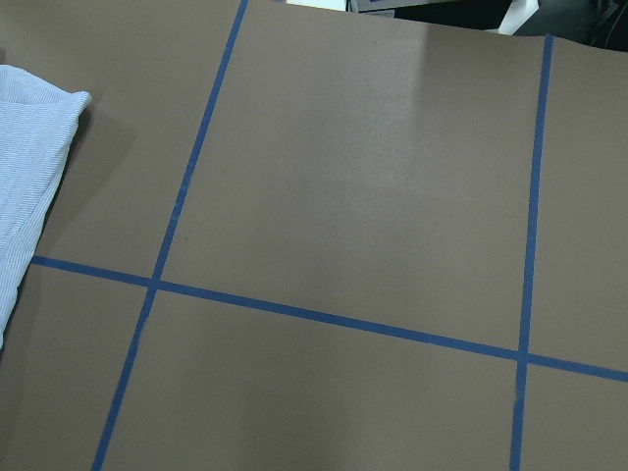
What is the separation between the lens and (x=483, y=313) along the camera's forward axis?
482 mm

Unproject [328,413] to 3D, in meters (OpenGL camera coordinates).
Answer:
(0.013, -0.181, -0.456)

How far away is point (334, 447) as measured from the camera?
447mm

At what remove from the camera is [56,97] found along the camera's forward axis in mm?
570

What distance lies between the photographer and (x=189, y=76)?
578mm

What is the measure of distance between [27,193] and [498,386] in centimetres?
55.6

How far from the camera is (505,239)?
0.504 m

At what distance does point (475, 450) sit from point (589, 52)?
0.498 metres

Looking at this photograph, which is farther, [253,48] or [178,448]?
[253,48]

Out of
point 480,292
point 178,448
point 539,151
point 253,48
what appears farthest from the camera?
point 253,48

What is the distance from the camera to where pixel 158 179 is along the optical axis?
537 millimetres

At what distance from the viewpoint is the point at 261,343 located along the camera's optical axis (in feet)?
1.569

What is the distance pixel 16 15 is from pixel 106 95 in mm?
194

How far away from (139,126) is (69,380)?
30.1cm

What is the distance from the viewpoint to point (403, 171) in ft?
1.744

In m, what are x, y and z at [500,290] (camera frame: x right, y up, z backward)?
(0.200, -0.061, -0.488)

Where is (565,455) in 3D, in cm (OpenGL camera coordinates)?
(24.4, -21.6, -44.0)

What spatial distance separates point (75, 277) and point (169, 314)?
0.385ft

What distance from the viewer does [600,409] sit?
1.482 feet

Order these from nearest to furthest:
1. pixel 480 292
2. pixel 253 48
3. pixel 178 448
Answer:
pixel 178 448 < pixel 480 292 < pixel 253 48

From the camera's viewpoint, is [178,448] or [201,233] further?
[201,233]

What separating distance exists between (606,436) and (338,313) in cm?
29.0
